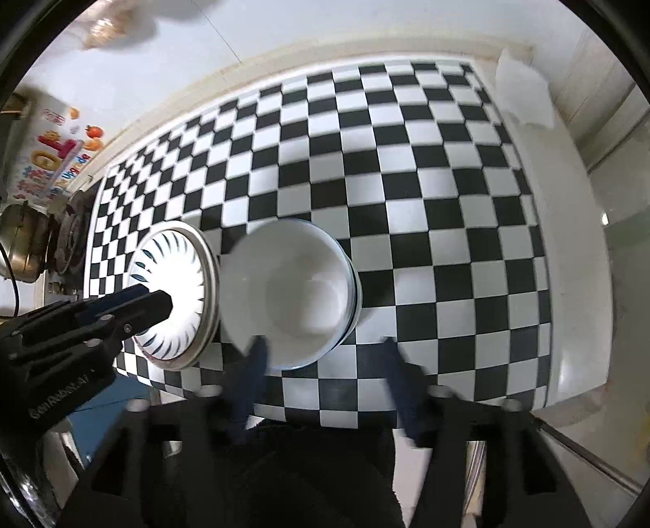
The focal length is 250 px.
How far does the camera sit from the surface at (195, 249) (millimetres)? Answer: Roughly 279 millimeters.
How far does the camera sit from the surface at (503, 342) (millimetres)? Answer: Roughly 212 millimeters.
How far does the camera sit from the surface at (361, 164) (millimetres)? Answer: Roughly 289 millimeters.
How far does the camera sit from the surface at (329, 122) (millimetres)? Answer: Roughly 311 millimeters.
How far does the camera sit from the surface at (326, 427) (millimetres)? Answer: Roughly 245 millimeters.
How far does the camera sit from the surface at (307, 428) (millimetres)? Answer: Roughly 250 millimeters.
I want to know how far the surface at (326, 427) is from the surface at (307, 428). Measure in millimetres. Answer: Looks like 24 millimeters.
